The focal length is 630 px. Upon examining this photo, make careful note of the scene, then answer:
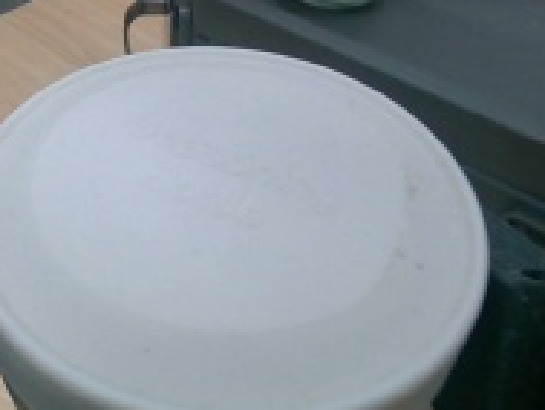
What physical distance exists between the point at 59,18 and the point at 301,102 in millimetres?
479

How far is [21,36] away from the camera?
0.484m

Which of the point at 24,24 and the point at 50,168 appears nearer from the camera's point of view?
the point at 50,168

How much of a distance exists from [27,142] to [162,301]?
30 millimetres

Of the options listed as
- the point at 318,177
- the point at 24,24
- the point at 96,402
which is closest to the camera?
the point at 96,402

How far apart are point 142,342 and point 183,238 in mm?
14

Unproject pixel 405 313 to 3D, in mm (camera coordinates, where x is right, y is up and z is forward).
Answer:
(13, -11, 67)

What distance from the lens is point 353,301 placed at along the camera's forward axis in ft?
0.219

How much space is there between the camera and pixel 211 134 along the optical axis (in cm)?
8.2

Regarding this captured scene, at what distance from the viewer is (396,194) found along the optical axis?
79 mm

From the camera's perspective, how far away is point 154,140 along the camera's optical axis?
3.14 inches

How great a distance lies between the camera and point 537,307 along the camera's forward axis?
78 mm

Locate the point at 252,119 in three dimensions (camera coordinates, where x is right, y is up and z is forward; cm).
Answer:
(-0.3, 1.1, 8.5)

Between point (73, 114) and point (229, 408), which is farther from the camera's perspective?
point (73, 114)

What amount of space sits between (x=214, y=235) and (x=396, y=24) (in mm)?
238

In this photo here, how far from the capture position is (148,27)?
0.516 meters

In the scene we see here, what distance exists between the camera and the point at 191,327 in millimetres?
62

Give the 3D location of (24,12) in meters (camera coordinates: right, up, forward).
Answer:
(-0.213, 0.167, 0.509)

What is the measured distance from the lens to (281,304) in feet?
0.213

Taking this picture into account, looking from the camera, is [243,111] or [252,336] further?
[243,111]

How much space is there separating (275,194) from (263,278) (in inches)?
0.49

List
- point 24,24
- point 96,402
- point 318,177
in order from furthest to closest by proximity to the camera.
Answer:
point 24,24
point 318,177
point 96,402
